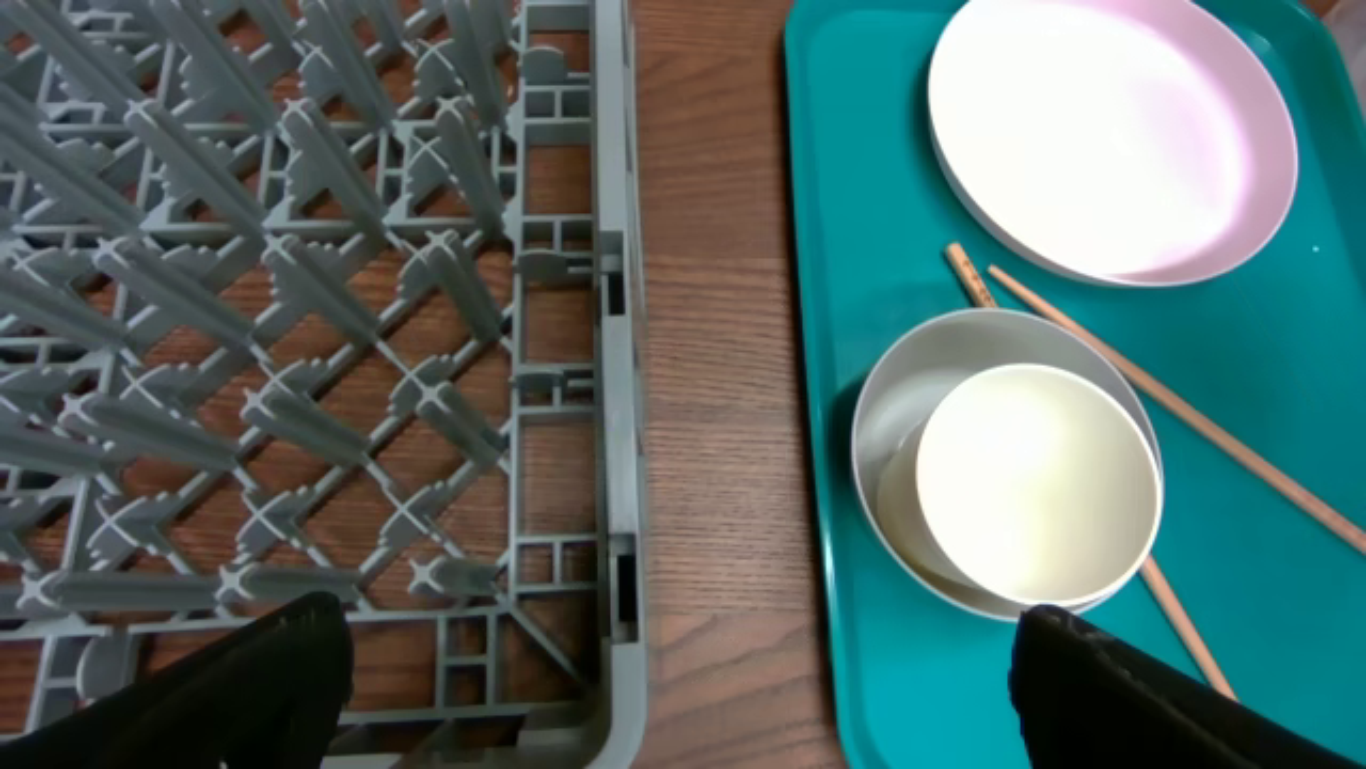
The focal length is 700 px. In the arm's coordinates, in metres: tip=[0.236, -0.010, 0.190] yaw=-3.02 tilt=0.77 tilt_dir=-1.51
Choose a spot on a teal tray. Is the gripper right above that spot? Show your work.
Teal tray: pixel (1249, 340)
Spot straight below the gripper: (657, 619)
Gap right in the image ≈ 0.287 m
Gap up in the image ≈ 0.128 m
Image right, in the arm's axes = (cos(yaw), sin(yaw)) = (cos(-3.02), sin(-3.02)) = (-0.993, -0.121)
Image up, in the arm's axes = (-sin(yaw), cos(yaw)) = (0.121, -0.993)
Move = gap right · image right + gap up · image up = 0.287 · (-0.993, -0.121) + 0.128 · (0.121, -0.993) = (-0.270, -0.162) m
Target = tip + move = (0.236, -0.010) + (-0.270, -0.162) = (-0.034, -0.172) m
Distance to move = √((-0.270)² + (-0.162)²) = 0.315 m
Lined up (within 0.02 m)? 0.315 ≥ 0.02, so no
